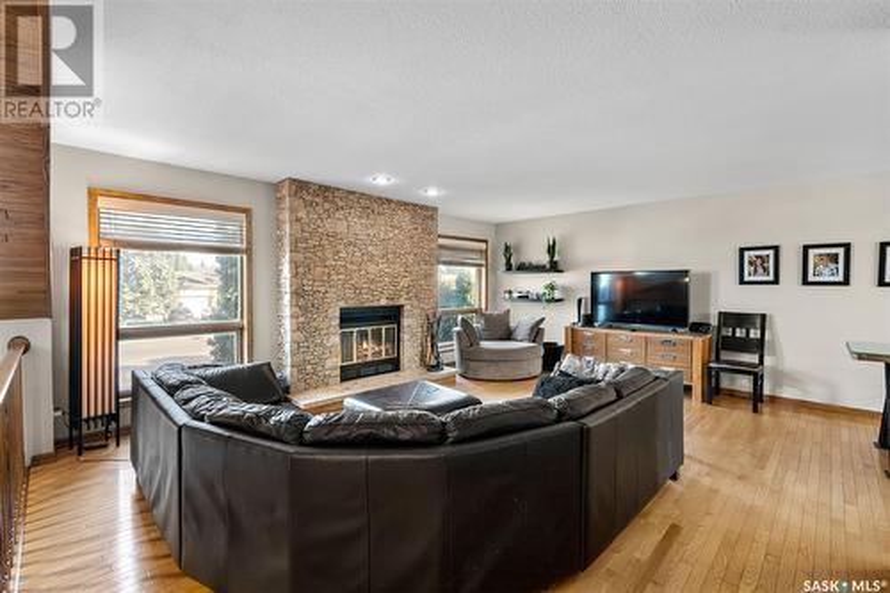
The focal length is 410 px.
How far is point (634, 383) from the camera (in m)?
2.609
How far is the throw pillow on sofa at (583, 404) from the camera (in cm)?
216.0
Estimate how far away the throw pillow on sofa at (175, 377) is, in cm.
260.4
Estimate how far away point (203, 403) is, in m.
2.184
